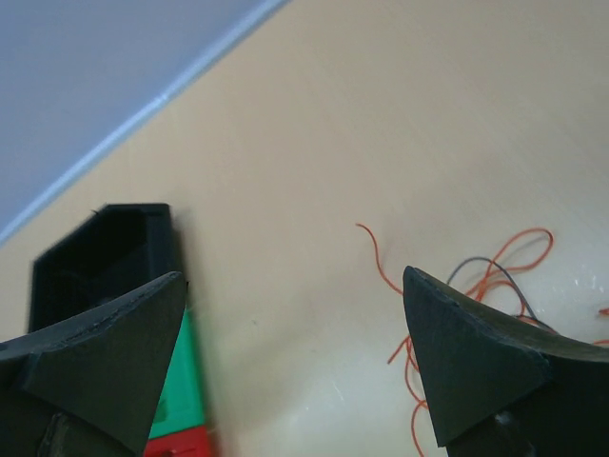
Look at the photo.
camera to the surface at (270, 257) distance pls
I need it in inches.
14.8 in.
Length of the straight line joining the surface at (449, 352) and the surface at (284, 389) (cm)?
Around 25.3 cm, point to point.
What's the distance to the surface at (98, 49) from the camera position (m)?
Roughly 0.492 m.
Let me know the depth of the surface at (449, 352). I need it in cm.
10.2 cm.
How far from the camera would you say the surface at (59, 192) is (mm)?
That's 636 mm.
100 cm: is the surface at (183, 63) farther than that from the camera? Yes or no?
No.
